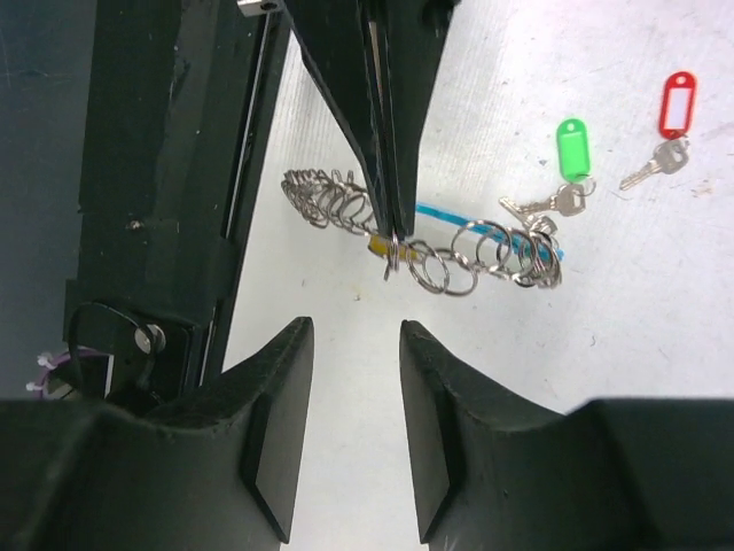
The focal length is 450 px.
How much left-right adjustment before the fingers are lined up with the blue segment at column 453, row 218?
Options: right by 3 inches | left by 3 inches
right by 3 inches
Current distance from fingertips to the green-tagged key at column 571, row 150?
Options: 11 inches | 5 inches
11 inches
how far ahead along the gripper direction is the red-tagged key at column 677, row 103
Options: 5 inches | 9 inches
9 inches
If the hand keeps moving straight where it points, how far until the fingertips are level with the blue segment at column 453, row 218?
Options: 11 inches | 8 inches
8 inches
I'm aiming for the red-tagged key at column 677, row 103: left or right from here?
Options: left | right
right
